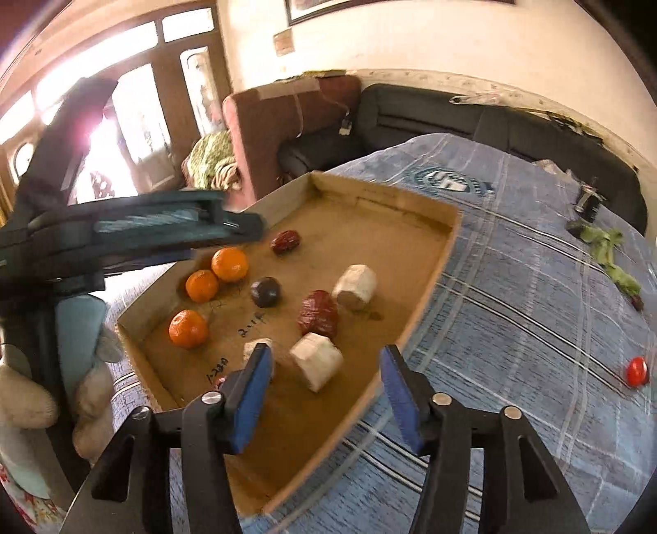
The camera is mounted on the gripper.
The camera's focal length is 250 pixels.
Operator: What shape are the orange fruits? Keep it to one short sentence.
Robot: They are round.
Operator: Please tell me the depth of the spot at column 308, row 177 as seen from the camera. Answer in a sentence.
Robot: It's 12.5 in away.
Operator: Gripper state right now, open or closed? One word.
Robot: Open
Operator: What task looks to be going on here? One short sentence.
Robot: It looks like small food items are being picked from or placed into a shallow box.
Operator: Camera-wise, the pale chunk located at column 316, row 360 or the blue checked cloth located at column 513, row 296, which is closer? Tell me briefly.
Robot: The pale chunk, by the look of it.
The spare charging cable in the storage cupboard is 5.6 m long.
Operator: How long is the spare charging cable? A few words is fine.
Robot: 5.6 m long
